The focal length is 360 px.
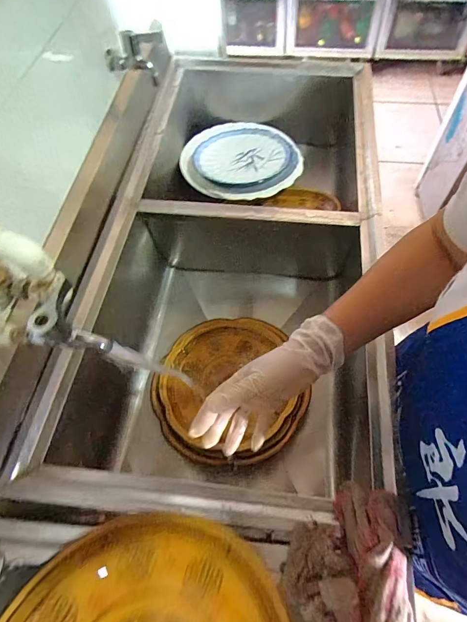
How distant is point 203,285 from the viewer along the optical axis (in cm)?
89.9

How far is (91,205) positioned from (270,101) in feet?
2.003

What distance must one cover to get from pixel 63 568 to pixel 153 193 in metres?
0.809

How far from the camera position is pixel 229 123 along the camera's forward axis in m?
1.005

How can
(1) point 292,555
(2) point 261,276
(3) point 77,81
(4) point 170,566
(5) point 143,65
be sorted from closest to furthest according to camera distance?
(4) point 170,566 < (1) point 292,555 < (5) point 143,65 < (2) point 261,276 < (3) point 77,81

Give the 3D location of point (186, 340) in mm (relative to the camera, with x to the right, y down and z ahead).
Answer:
(-91, 58, 720)

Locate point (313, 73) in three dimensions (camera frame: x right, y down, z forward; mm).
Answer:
(206, -605, 897)

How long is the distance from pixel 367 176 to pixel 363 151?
0.358 ft

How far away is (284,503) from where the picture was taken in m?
0.437

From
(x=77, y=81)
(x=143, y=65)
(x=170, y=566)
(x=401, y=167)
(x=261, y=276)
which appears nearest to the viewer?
(x=170, y=566)

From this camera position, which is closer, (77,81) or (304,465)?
(304,465)

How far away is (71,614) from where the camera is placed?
0.301m

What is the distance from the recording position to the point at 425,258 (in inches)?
15.95

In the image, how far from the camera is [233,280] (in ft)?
2.896

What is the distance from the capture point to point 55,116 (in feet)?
3.405

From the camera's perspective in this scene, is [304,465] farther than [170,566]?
Yes

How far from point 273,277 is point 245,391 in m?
0.508

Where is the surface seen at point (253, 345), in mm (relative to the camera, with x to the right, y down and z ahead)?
(42, 69, 713)

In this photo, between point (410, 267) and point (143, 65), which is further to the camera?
point (143, 65)

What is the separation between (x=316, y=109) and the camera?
0.977 meters

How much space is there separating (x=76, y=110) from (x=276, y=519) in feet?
3.699

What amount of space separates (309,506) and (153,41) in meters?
0.776

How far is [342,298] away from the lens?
0.425 metres
